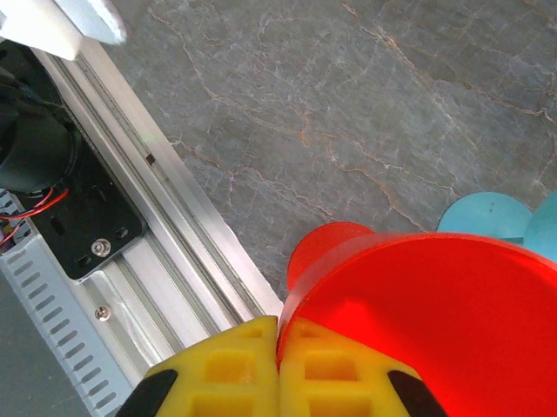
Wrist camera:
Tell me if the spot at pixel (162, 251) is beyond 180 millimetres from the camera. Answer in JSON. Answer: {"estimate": true}
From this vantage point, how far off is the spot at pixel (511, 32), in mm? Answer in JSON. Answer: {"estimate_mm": 257}
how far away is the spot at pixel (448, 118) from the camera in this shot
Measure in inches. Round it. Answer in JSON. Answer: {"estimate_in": 10}
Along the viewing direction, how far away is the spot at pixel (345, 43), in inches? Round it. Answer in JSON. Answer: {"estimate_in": 10}
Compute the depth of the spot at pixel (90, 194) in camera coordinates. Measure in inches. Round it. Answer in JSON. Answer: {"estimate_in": 10}
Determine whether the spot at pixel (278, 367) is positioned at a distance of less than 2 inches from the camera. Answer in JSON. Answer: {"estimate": false}
